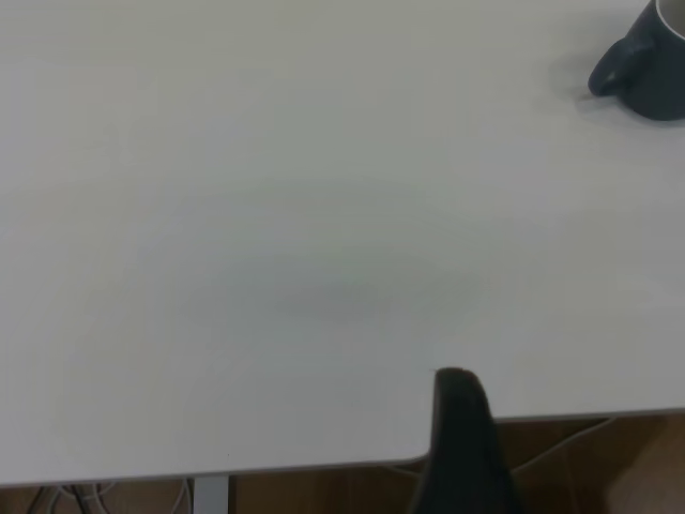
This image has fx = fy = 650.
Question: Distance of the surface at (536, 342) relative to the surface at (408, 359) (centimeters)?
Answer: 9.5 cm.

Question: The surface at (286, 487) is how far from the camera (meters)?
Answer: 1.305 m.

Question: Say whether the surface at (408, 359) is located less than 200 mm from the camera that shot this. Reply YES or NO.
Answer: NO.

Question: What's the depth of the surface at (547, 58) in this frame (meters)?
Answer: 0.596 m.

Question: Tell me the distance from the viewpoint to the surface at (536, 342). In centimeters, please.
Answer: 48.2 cm.

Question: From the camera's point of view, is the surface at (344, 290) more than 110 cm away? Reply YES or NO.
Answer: NO.

